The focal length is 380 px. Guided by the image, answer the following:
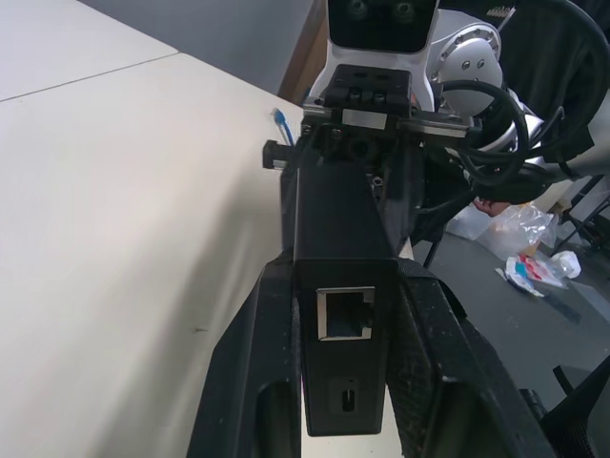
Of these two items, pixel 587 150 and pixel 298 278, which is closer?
pixel 298 278

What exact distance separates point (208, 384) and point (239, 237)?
0.237 meters

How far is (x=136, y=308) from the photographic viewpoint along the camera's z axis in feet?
0.685

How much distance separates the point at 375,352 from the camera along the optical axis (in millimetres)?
81

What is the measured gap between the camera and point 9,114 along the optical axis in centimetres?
28.2

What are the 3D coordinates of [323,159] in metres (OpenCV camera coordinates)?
(0.008, -0.032, 0.170)

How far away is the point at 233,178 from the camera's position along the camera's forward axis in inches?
13.90

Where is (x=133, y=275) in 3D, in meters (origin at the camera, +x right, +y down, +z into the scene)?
(-0.103, 0.027, 0.225)

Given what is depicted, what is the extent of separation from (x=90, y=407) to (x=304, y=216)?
0.469 feet

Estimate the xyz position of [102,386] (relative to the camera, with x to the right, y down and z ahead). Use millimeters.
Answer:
(-93, 72, 171)

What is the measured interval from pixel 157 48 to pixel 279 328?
59.6cm

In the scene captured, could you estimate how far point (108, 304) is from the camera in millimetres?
203

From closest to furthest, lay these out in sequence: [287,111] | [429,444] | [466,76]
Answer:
[429,444]
[466,76]
[287,111]

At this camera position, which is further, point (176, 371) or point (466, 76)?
point (466, 76)

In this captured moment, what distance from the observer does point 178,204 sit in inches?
11.49

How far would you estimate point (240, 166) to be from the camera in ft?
1.237

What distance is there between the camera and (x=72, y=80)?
1.184 feet

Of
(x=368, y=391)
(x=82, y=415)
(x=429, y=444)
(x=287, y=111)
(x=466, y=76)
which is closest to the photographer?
(x=429, y=444)

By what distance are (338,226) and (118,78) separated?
42.4 centimetres

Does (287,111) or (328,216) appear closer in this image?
(328,216)

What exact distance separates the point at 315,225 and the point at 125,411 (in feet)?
0.465

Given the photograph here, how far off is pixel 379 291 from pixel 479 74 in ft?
0.753

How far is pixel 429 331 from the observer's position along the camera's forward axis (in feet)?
0.208
